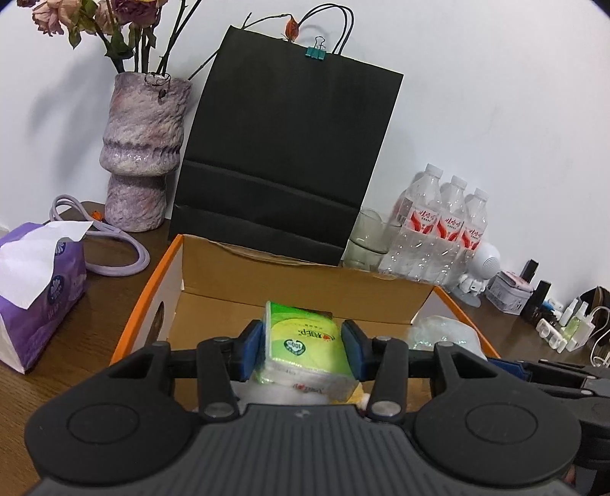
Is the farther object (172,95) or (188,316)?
(172,95)

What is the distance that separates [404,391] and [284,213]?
13.27 inches

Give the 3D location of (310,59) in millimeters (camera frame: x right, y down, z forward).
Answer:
(11, -264, 315)

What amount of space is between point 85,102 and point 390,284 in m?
0.63

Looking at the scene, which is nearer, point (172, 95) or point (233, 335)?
point (233, 335)

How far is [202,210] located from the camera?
1.228 feet

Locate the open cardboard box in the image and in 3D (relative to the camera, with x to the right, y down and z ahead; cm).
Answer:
(305, 274), at (0.2, 2.0, 31.6)

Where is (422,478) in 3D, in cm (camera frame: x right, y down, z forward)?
(2.2, 4.0, 3.6)

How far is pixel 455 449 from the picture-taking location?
0.136 feet

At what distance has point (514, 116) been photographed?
42.9cm

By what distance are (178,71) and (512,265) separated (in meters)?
0.85

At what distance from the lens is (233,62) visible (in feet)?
0.99

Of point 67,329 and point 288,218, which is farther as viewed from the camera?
point 288,218

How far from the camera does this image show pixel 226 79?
0.31 metres

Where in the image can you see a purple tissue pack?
(34,282)

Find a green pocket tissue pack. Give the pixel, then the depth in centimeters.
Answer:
(300,343), 13.8 centimeters

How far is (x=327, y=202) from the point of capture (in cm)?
38.1

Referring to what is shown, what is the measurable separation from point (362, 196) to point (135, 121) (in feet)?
1.08

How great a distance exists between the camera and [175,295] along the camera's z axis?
0.27 metres

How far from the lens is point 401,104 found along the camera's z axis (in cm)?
42.8
